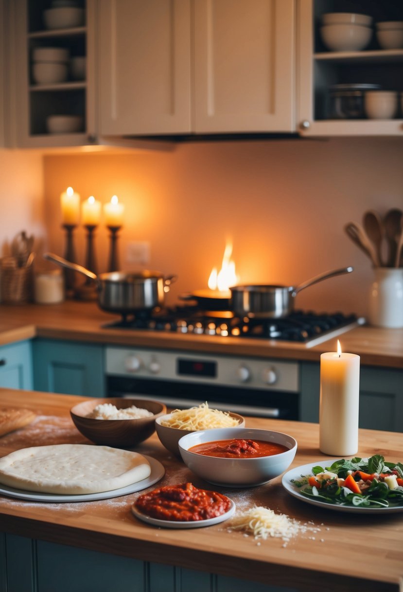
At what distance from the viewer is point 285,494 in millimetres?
1196

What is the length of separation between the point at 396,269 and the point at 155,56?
1.27 meters

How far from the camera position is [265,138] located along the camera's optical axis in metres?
3.02

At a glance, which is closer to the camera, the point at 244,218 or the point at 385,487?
the point at 385,487

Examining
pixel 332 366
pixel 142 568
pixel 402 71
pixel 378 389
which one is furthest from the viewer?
pixel 402 71

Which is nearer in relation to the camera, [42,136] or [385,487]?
[385,487]

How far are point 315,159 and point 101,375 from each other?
1.26 metres

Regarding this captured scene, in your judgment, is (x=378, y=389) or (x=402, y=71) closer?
(x=378, y=389)

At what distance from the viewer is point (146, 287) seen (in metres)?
2.84

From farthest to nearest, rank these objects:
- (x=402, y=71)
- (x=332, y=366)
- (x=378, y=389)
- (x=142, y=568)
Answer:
(x=402, y=71) → (x=378, y=389) → (x=332, y=366) → (x=142, y=568)

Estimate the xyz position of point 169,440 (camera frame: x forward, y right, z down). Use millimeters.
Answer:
(1334, -60, 269)

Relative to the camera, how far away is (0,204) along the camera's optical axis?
3.37 metres

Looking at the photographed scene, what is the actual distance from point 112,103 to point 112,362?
1079 millimetres

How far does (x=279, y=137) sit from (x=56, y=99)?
3.70 ft

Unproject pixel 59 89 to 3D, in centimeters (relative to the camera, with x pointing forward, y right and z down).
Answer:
(315, -62, -91)

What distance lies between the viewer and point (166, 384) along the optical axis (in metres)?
2.67

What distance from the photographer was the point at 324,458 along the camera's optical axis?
1345 mm

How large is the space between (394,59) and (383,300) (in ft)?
2.97

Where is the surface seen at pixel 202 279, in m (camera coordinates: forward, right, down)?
(3.31, 0.01, -0.08)

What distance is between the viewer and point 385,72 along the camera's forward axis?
111 inches

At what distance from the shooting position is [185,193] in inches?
130

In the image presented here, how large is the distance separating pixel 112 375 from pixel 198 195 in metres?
0.98

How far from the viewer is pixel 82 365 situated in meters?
2.80
